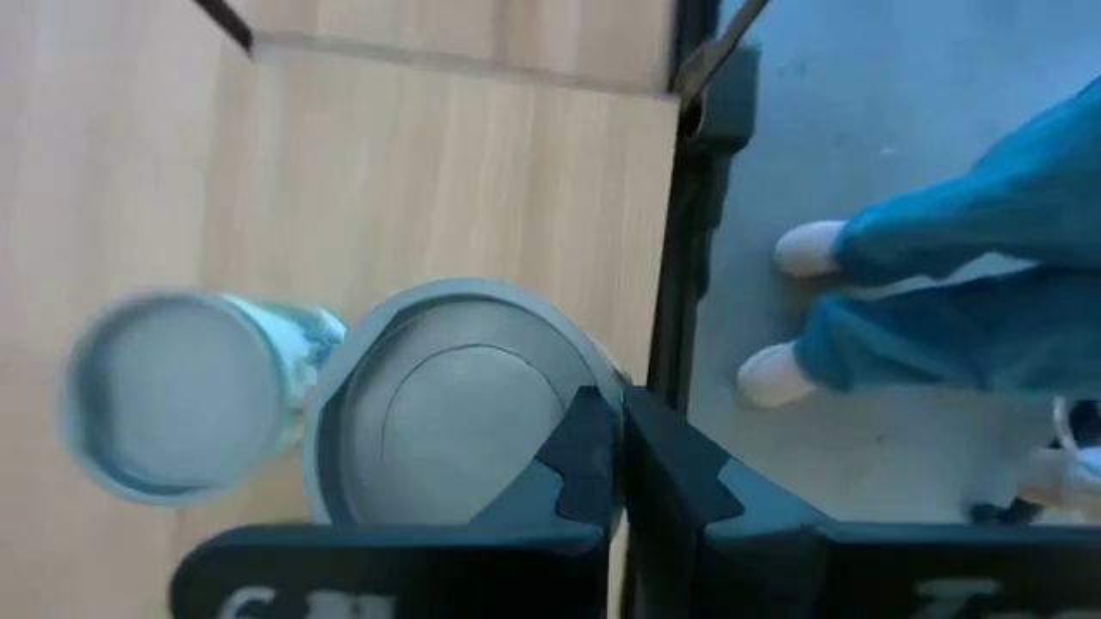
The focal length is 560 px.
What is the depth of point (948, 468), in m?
1.125
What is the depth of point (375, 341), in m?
0.119
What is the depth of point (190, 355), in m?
0.170
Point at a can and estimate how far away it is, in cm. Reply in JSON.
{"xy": [193, 367], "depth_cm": 17.0}
